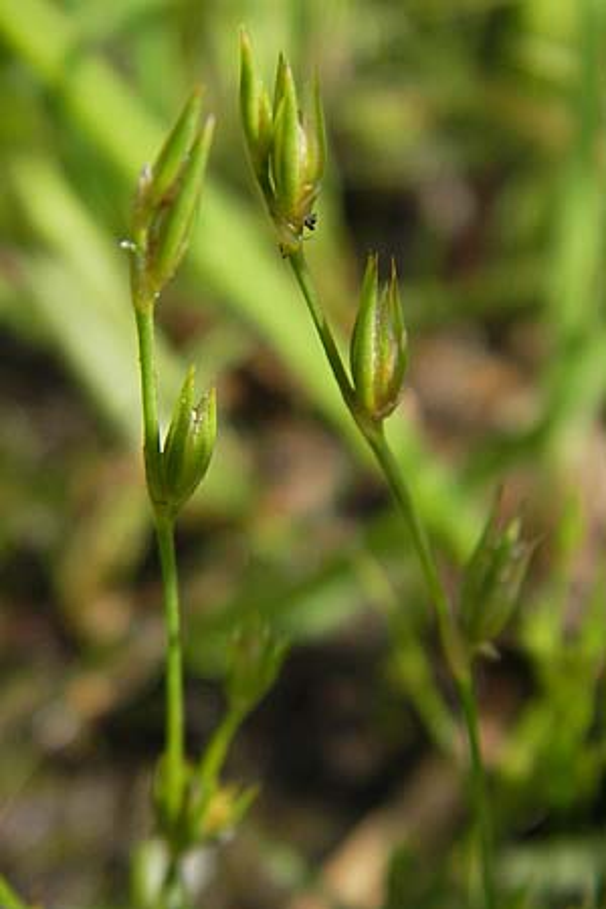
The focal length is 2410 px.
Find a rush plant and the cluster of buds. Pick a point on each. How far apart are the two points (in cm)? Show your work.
Rush plant: at (172, 489), depth ~ 7.4 cm
Cluster of buds: at (148, 283), depth ~ 7.4 cm
Gap across the image ~ 0.6 cm
Depth gap = 7.4 - 7.4 = 0.0 cm
Distance = sqrt(gap across the image**2 + depth gap**2) = sqrt(0.6**2 + 0.0**2) = 0.6 cm
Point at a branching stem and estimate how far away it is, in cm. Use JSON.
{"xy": [168, 568], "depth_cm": 7.5}
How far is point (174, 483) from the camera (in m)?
0.074
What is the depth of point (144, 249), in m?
0.075
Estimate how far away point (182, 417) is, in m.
0.073
